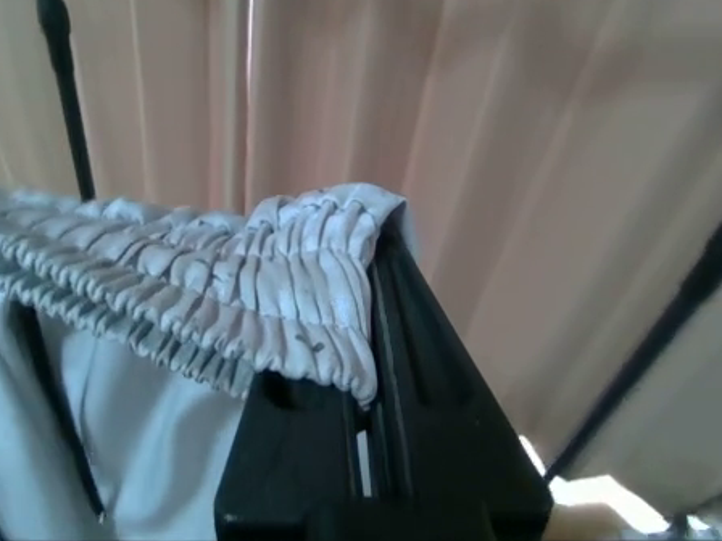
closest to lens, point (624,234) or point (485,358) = Point (624,234).
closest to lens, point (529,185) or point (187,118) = Point (529,185).
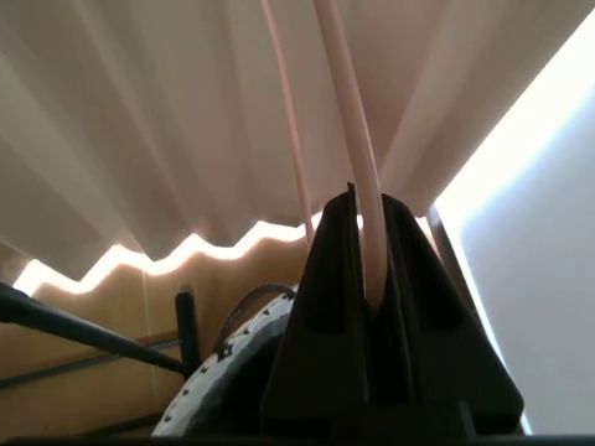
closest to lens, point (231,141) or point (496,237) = Point (231,141).
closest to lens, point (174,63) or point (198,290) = Point (174,63).
